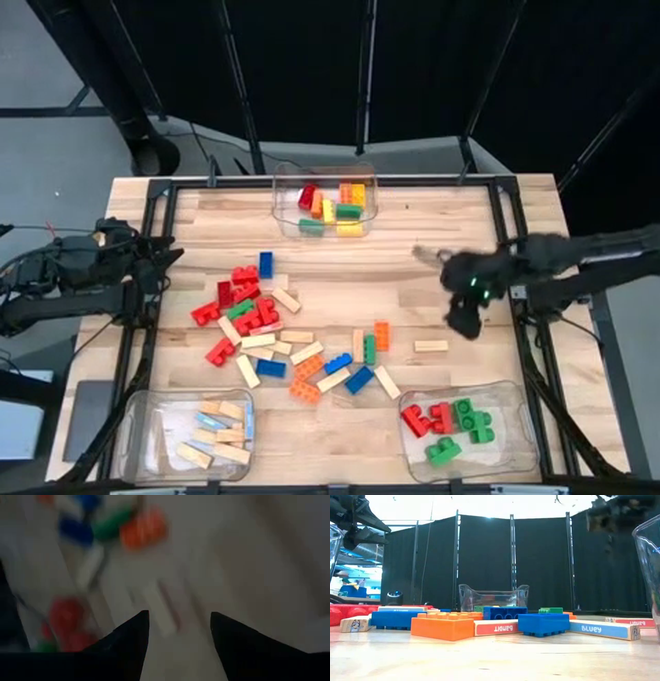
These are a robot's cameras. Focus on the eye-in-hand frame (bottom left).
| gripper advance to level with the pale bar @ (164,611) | 12.2 centimeters |
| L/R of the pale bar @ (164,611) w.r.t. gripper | left |
